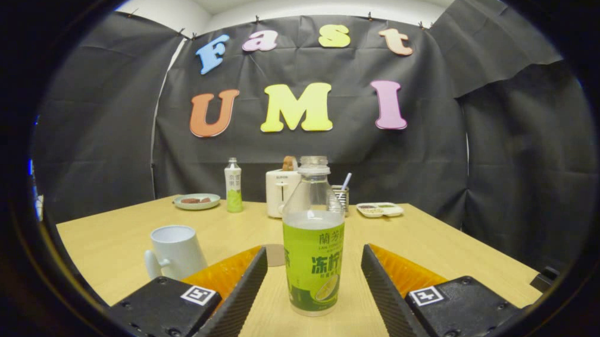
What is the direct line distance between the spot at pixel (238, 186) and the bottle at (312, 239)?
22.1 in
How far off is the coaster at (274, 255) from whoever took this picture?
13.4 in
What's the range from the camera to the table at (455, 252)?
9.7 in
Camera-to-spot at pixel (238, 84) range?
36.1 in
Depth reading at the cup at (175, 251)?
7.6 in
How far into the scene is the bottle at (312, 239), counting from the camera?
5.9 in
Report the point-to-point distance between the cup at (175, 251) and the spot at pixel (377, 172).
31.9 in
